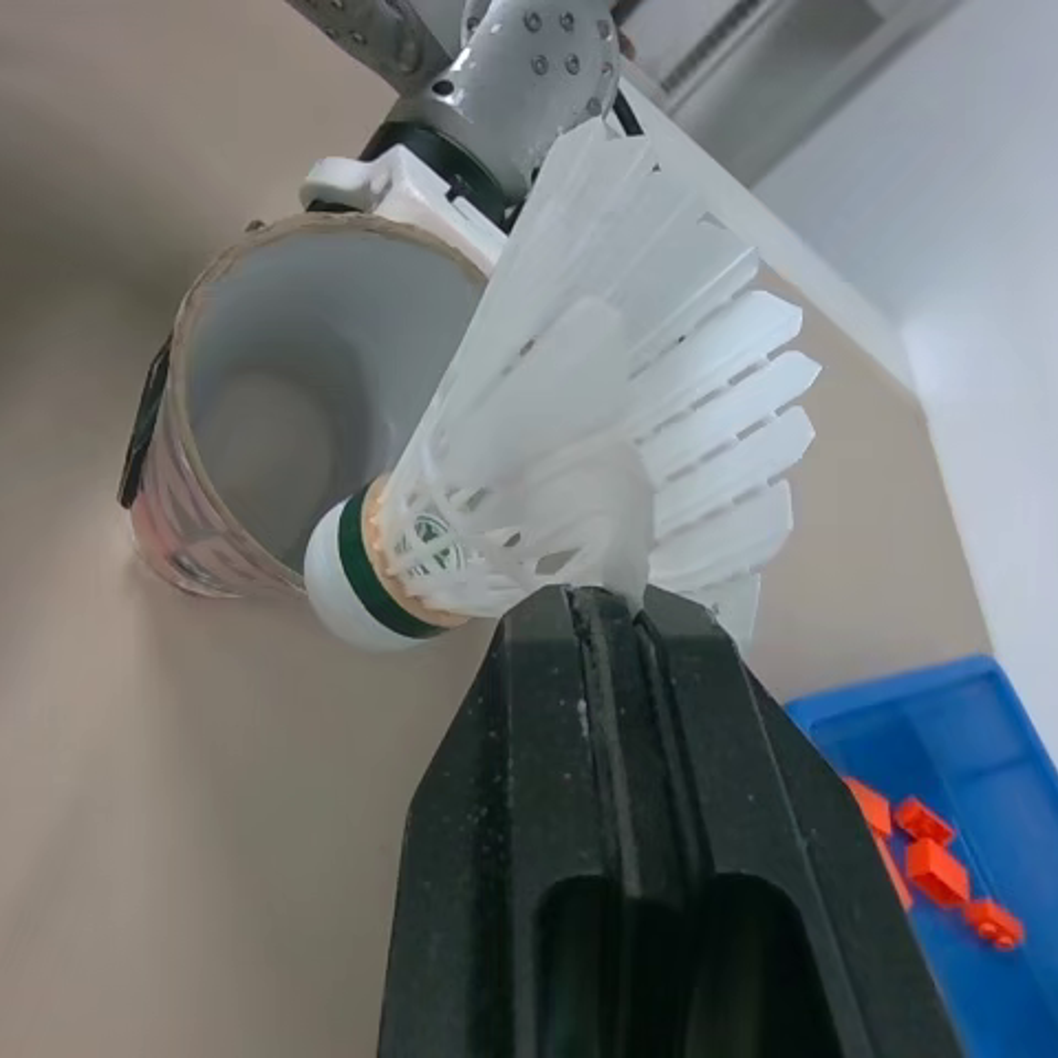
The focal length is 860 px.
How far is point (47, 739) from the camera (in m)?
0.20
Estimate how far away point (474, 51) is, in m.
0.26
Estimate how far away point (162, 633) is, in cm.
23.2
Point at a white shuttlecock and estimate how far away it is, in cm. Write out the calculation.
Position in the image: (649, 351)
Endpoints: (453, 363), (767, 559)
Apparent span = √((767 - 453)² + (559 - 363)²) = 370 px
Physical span ≈ 5.2 cm
Distance from the camera = focal length · physical span / apparent span = 860 · 5.2 / 370 = 12.1 cm
